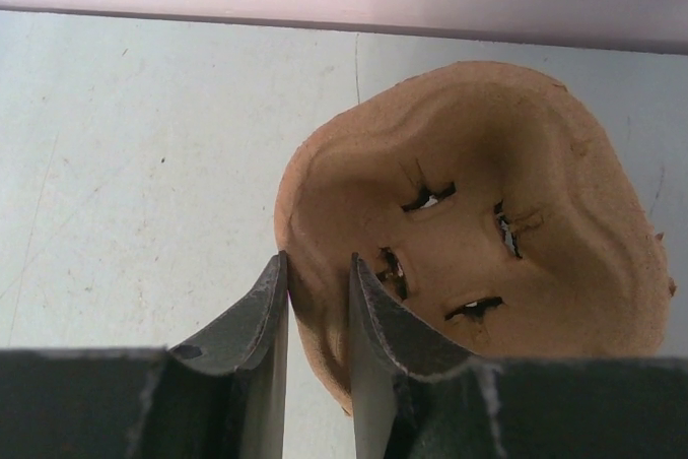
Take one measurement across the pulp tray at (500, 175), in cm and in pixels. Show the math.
Actual span ≈ 10.4 cm
Edges: (289, 260), (635, 192)
Span in pixels = √((635 − 289)² + (260 − 192)²) = 353 px
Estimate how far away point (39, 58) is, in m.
0.360
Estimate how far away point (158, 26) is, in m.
0.304
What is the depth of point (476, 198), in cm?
15.7
